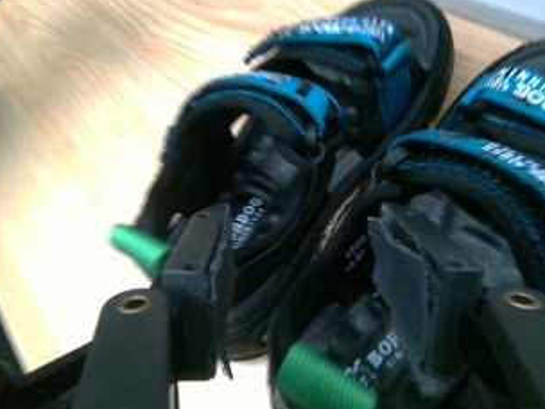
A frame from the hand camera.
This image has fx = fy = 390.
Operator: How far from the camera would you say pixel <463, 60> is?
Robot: That's 20.6 centimetres.
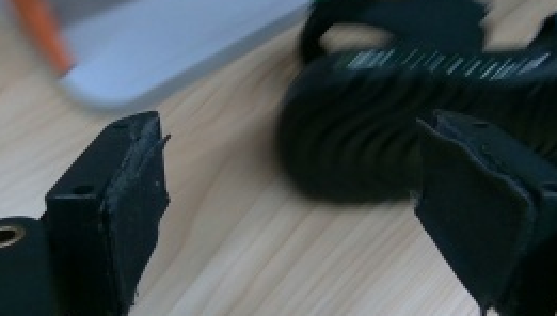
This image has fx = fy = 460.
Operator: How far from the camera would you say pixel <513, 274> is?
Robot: That's 7.8 centimetres.
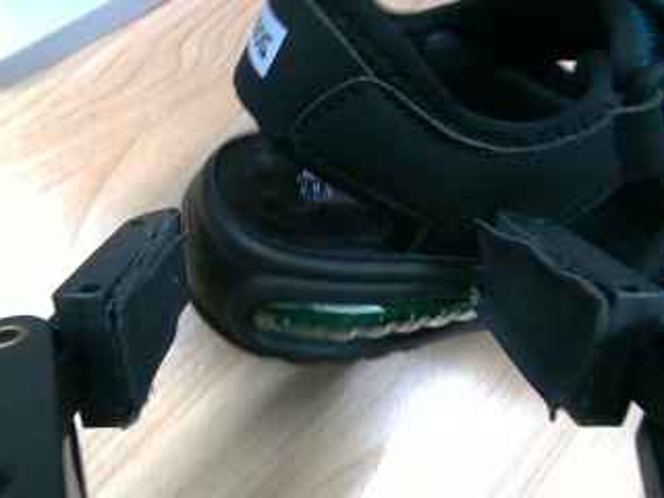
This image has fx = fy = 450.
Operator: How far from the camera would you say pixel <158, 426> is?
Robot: That's 12.8 centimetres.
